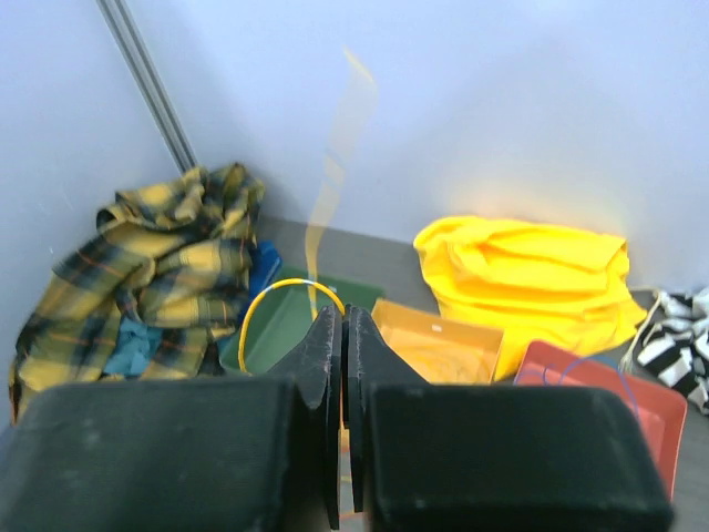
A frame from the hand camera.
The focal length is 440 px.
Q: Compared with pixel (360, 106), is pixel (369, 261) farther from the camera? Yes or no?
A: Yes.
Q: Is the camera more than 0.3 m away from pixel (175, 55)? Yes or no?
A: Yes.
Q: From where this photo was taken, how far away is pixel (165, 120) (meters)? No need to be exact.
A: Approx. 0.80 m.
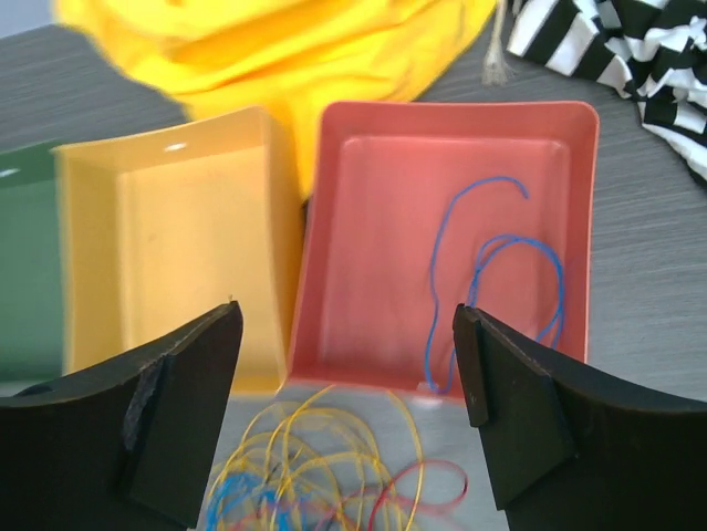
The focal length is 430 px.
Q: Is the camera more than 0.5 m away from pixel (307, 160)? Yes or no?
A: No.
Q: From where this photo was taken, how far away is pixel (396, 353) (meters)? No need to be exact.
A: Approx. 0.33 m.
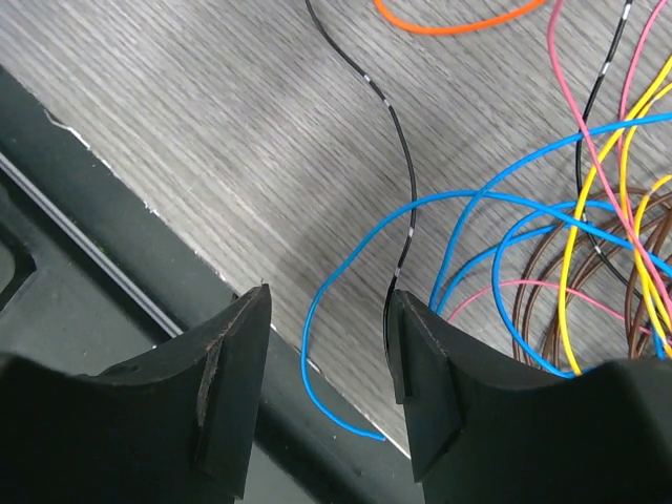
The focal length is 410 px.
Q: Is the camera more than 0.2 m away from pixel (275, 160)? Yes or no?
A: No.
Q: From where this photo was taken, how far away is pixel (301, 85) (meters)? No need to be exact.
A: Approx. 0.15 m.
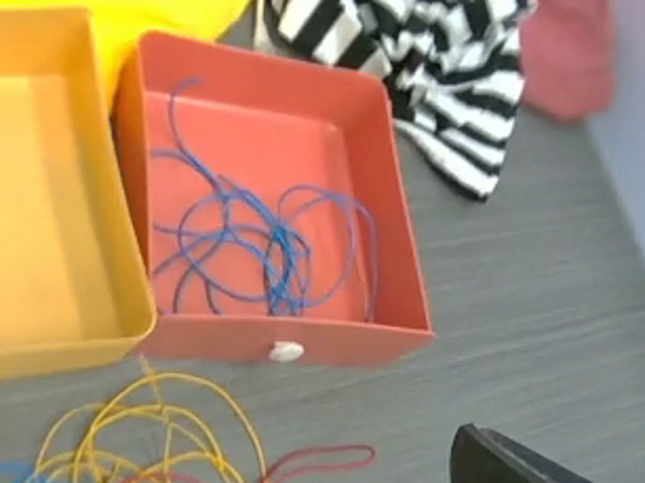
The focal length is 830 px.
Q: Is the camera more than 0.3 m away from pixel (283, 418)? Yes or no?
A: Yes.
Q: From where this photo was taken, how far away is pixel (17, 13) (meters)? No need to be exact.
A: Approx. 0.46 m.
